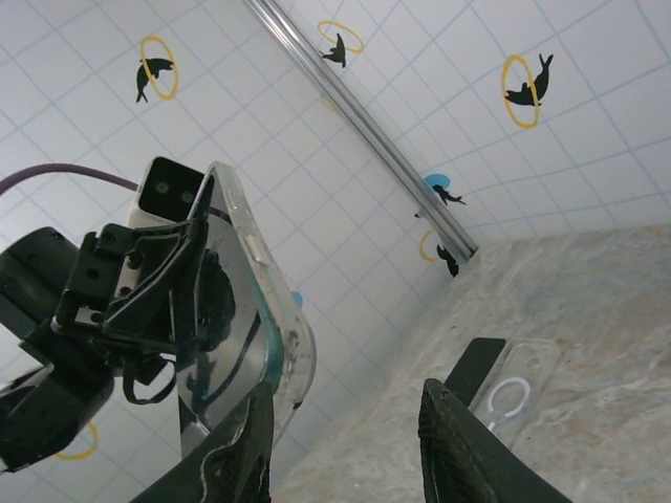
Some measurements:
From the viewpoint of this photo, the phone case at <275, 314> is 4.7 inches away.
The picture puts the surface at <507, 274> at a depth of 27.4 inches.
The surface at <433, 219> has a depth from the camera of 34.8 inches.
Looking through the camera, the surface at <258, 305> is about 5.1 inches away.
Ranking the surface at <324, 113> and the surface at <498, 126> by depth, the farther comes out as the surface at <324, 113>.
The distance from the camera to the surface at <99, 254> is 9.8 inches.
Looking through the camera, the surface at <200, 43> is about 29.4 inches away.
